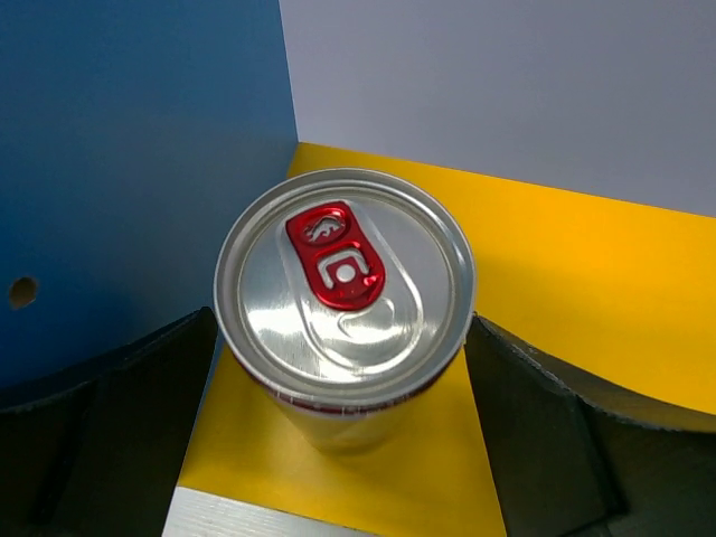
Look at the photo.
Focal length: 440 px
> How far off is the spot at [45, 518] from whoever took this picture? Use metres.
I'd estimate 0.072m.
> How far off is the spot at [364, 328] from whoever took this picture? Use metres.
I'd estimate 0.091m.
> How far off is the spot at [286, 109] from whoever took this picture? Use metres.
I'd estimate 0.239m.
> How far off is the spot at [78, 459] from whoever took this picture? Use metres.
I'd estimate 0.077m.
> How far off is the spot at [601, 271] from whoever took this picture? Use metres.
I'd estimate 0.232m.
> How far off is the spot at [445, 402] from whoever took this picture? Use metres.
I'd estimate 0.201m.
